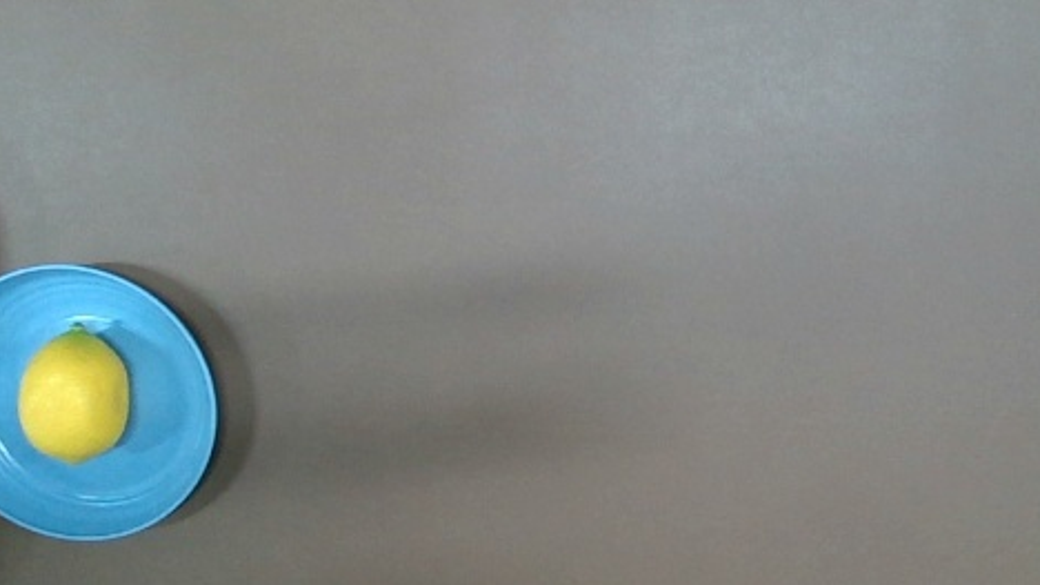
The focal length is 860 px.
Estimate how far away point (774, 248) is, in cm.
60.1
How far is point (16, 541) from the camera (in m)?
0.634
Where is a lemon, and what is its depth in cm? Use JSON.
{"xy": [74, 394], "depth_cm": 55.2}
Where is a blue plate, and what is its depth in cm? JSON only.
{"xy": [127, 488], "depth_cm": 61.4}
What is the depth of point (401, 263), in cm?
60.2
